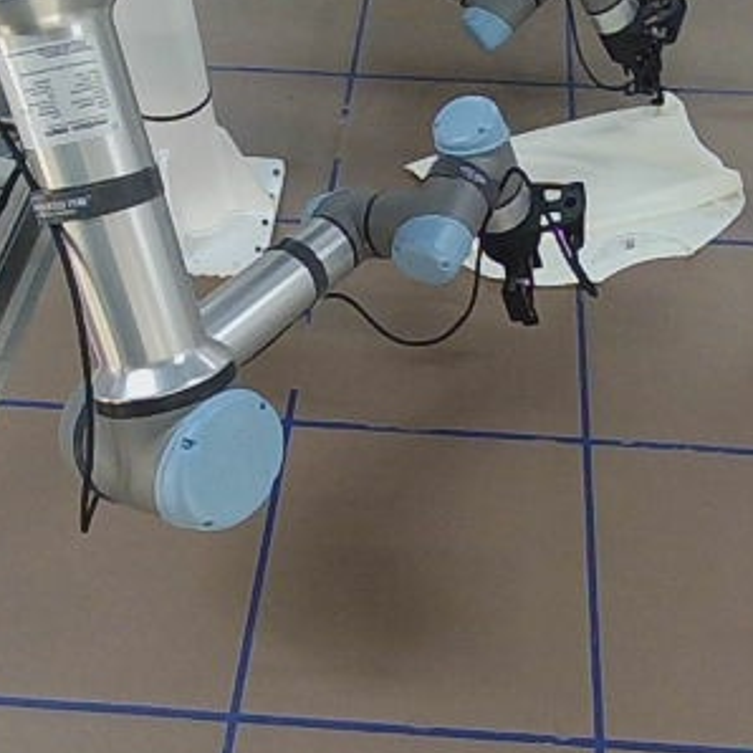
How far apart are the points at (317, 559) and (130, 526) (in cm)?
23.8
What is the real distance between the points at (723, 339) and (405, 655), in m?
0.665
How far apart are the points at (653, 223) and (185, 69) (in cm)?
73.5
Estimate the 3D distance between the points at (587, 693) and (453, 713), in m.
0.151
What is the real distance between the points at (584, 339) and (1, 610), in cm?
84.5
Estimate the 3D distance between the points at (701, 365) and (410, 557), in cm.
50.9
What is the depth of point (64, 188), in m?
0.646
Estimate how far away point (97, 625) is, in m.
1.082
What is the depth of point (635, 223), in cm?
146.9
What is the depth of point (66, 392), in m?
1.271
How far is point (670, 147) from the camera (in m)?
1.558
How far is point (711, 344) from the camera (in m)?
1.337
